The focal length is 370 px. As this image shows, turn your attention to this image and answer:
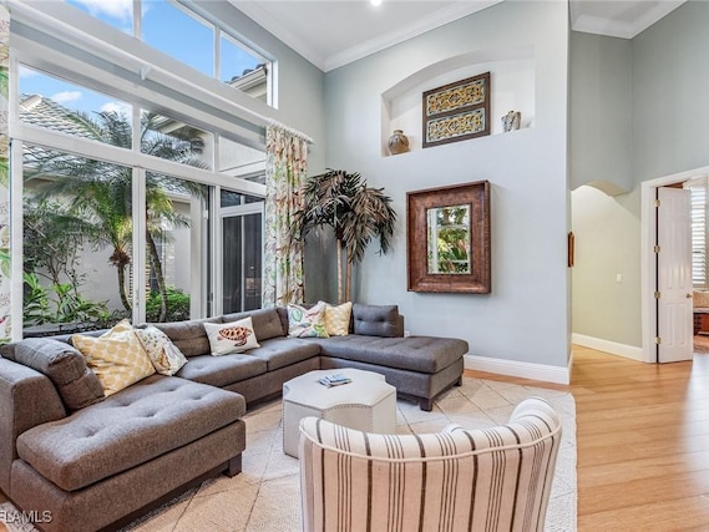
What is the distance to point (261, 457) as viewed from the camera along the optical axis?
95.3 inches

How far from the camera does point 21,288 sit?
2.85 meters

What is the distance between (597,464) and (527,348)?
1.83 metres

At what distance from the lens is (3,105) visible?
8.47ft

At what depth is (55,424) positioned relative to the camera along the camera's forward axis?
1895mm

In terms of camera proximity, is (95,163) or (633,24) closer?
(95,163)

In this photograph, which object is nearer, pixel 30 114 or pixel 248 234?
pixel 30 114

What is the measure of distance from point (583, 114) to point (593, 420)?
3652 mm

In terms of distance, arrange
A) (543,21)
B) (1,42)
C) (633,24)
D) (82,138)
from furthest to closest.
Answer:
1. (633,24)
2. (543,21)
3. (82,138)
4. (1,42)

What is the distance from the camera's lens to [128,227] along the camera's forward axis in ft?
11.6

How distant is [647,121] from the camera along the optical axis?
4.56 metres

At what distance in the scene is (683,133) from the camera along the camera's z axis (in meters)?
4.16

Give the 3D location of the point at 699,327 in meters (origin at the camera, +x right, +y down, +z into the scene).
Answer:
(6.04, 1.07, 6.28)

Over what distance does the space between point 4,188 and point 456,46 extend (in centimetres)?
464

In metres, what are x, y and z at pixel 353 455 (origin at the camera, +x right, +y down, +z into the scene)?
(0.00, 0.39, 0.76)

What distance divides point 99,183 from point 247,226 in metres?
1.74

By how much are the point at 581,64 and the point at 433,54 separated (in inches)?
73.2

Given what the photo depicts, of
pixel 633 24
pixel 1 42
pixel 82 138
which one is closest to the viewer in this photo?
pixel 1 42

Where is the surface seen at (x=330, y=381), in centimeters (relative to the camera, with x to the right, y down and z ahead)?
(-16, 82, 262)

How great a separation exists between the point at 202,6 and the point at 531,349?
516 centimetres

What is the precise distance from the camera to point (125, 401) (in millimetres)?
2213

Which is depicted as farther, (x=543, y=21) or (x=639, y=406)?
(x=543, y=21)

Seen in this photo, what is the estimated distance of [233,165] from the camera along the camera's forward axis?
4.60m
